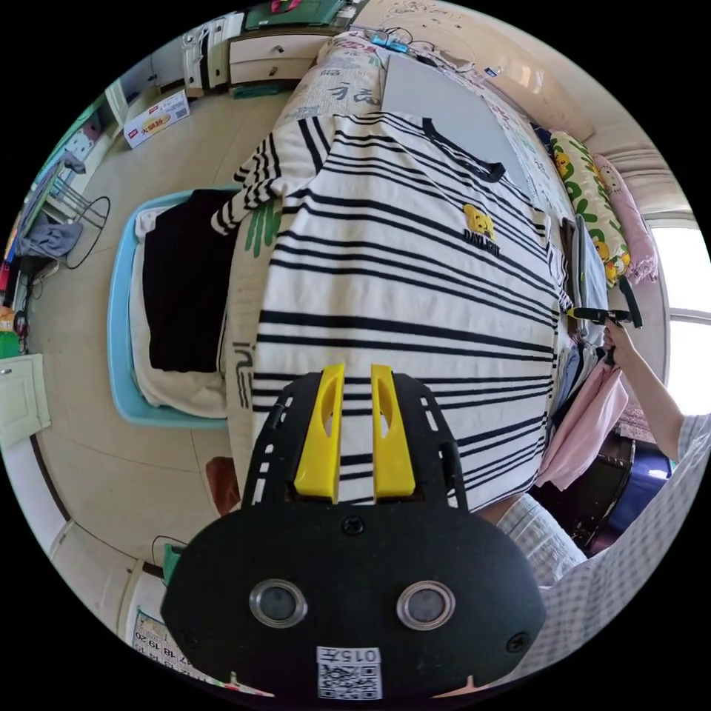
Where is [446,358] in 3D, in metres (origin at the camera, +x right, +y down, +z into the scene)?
(0.107, -0.005, 0.244)

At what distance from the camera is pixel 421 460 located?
0.069m

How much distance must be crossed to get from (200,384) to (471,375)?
0.516m

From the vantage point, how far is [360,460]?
8.63 inches

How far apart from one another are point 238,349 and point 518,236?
0.502 meters

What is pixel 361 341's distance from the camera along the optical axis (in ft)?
0.698

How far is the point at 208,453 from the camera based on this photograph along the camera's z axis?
588 millimetres

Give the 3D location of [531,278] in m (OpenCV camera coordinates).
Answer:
(0.333, -0.163, 0.301)

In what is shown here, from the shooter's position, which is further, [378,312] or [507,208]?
[507,208]

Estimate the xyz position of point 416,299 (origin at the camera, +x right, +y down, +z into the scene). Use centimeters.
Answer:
(6.5, -7.3, 22.7)

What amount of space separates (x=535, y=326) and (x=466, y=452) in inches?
10.68

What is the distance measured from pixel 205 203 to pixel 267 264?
1.135 feet

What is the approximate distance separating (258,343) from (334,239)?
13.6 centimetres

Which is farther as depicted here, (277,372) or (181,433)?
(181,433)

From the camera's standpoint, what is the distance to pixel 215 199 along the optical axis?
0.973 feet

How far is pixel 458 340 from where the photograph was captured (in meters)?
0.249

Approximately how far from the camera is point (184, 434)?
0.554 m

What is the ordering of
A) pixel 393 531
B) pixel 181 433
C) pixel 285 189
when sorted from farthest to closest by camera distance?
pixel 181 433 > pixel 285 189 > pixel 393 531

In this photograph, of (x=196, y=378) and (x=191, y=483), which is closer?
(x=196, y=378)

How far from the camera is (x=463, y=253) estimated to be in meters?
0.244

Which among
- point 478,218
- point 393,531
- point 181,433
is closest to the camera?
point 393,531

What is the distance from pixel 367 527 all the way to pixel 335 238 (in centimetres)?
23.9

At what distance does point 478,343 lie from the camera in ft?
0.852
